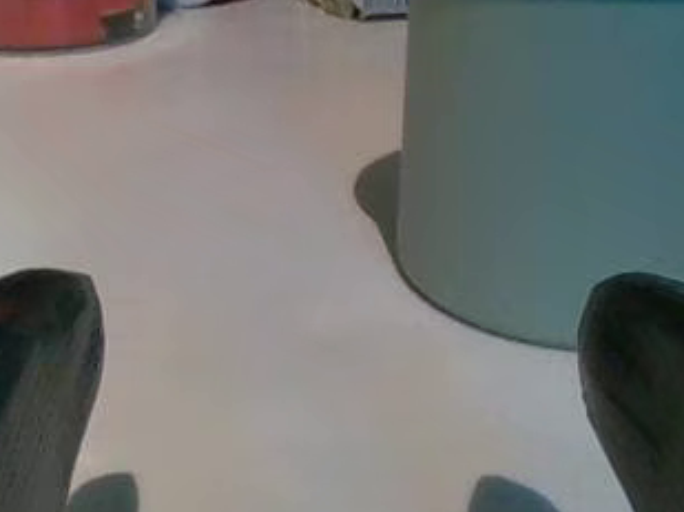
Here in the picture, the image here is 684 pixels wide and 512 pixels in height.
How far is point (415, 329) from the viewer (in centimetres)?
19.9

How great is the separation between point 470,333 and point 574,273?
0.03 meters

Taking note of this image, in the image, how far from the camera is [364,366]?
0.610 ft

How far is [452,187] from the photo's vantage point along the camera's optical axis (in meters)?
0.19

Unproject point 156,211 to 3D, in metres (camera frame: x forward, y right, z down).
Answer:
(0.252, -0.053, -0.013)

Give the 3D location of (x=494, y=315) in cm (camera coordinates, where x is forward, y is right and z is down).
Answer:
(19.5, 3.2, 1.2)

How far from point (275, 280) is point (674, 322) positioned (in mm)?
137

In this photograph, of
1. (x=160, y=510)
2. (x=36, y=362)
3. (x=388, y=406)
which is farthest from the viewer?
(x=388, y=406)

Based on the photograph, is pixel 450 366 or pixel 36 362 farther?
pixel 450 366

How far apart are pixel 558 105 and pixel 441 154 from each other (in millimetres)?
30

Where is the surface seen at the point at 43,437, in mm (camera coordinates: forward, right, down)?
(81, -28, 17)

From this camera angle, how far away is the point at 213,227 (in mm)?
243

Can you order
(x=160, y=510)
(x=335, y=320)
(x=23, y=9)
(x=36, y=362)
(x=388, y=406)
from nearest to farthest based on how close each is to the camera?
(x=36, y=362) → (x=160, y=510) → (x=388, y=406) → (x=335, y=320) → (x=23, y=9)

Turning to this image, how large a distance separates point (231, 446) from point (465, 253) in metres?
0.07

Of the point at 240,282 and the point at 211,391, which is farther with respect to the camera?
the point at 240,282

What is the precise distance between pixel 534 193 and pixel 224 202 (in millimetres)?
107

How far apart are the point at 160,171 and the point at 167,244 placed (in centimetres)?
5.3

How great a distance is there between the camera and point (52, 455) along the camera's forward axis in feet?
0.28

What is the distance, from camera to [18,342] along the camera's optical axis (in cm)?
7.8

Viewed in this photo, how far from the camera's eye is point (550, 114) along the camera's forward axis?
0.17m

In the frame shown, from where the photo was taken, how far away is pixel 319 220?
0.25 meters

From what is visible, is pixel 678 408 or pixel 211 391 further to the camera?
pixel 211 391

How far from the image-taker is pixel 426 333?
0.20m
